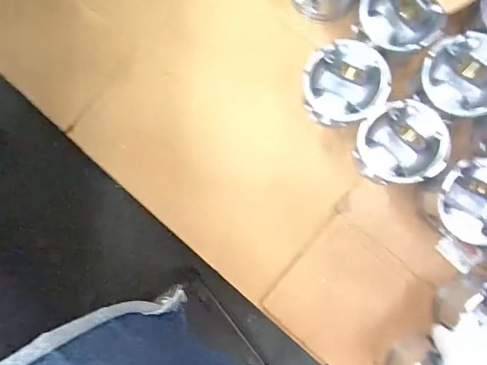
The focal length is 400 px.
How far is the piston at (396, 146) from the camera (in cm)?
57.5
